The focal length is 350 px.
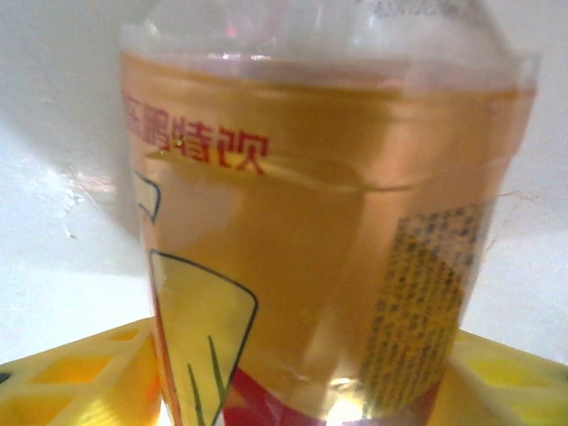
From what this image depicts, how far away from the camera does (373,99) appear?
3.16 inches

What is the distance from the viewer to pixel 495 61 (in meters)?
0.086

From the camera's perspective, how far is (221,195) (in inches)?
2.51

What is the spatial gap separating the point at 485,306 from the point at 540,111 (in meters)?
0.075

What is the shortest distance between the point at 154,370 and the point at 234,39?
7.9 centimetres

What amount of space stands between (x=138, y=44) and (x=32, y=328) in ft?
0.313

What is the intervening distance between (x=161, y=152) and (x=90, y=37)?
2.9cm

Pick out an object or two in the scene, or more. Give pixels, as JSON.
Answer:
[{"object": "orange-labelled plastic bottle", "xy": [311, 232]}]

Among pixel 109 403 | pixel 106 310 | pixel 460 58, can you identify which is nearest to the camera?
pixel 109 403

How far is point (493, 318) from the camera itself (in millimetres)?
138

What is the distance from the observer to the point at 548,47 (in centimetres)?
8.6

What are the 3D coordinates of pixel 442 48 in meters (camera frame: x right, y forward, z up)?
(0.039, 0.083, 0.040)

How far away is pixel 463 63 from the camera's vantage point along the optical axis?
0.280ft

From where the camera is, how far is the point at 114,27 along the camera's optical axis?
0.236ft

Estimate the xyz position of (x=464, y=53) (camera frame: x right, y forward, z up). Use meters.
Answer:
(0.044, 0.084, 0.039)

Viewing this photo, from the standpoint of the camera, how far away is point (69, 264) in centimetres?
10.0

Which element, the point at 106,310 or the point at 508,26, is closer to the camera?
the point at 508,26

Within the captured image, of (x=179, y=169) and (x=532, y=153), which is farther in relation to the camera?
(x=532, y=153)
